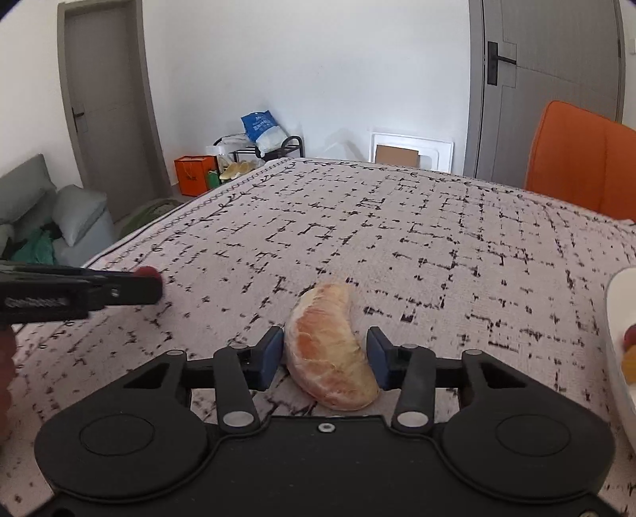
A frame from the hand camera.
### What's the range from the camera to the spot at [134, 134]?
1.99 m

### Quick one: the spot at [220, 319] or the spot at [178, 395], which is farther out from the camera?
The spot at [220, 319]

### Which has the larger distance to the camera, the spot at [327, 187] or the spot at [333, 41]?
The spot at [333, 41]

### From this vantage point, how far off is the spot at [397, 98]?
1.41 m

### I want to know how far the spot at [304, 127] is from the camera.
1.77 m

